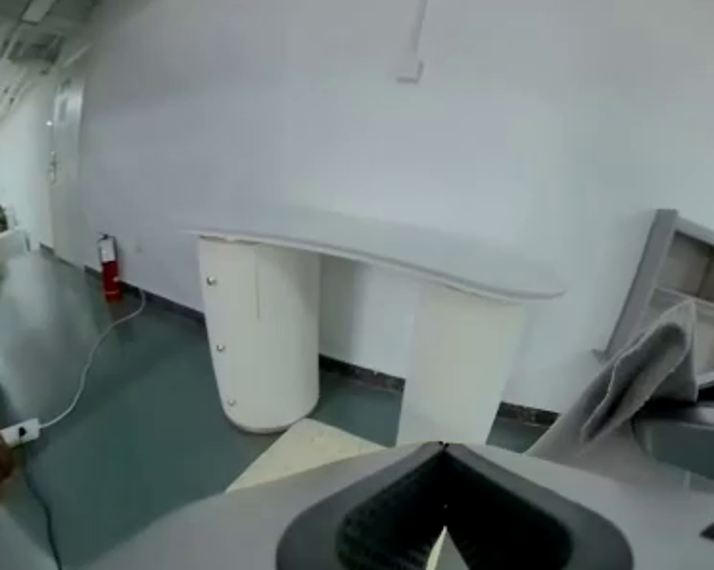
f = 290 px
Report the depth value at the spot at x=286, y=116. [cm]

123.0 centimeters

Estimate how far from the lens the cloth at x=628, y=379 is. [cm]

9.0 centimeters

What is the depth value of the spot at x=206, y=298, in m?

0.944 meters

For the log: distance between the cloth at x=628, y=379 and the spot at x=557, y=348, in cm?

113.1 centimeters

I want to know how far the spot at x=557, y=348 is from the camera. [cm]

96.8 centimeters

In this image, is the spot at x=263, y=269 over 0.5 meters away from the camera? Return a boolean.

true

